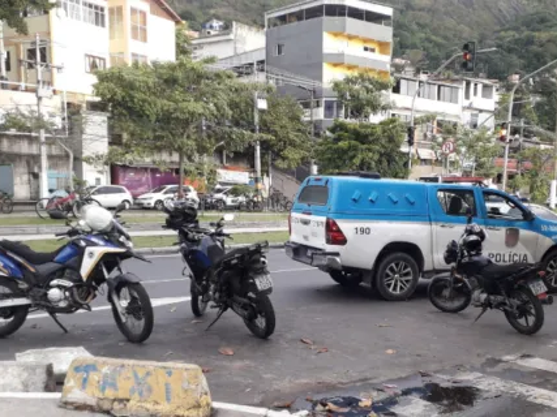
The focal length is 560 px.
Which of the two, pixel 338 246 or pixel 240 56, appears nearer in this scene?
pixel 338 246

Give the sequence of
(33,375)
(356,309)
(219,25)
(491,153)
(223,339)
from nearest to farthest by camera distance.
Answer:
(33,375), (223,339), (356,309), (491,153), (219,25)

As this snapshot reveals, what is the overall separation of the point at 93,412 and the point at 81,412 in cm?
8

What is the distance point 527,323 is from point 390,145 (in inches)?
946

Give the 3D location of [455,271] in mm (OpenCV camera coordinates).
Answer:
(2492, 888, 7728)

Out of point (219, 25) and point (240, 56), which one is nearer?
point (240, 56)

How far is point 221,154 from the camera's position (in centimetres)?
4542

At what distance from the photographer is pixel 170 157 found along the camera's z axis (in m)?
35.2

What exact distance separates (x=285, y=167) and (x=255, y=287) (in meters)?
35.6

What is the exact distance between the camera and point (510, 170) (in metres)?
49.9

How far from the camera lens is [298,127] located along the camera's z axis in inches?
1697

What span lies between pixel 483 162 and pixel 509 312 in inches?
1096

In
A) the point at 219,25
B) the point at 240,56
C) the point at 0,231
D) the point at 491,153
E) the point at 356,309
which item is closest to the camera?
the point at 356,309

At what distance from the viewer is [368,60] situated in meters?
48.7

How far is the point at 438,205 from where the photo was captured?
8946 millimetres

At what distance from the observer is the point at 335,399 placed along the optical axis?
15.8ft

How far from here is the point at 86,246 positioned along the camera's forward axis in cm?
609

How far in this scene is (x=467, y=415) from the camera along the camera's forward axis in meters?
4.49

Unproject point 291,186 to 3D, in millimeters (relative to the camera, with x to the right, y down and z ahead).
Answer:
(1090, -1763, 45798)

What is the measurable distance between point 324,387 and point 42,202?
2078 cm

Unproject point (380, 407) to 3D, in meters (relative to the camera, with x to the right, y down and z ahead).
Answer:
(0.85, 1.67, 4.65)

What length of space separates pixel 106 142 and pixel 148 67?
6658 millimetres
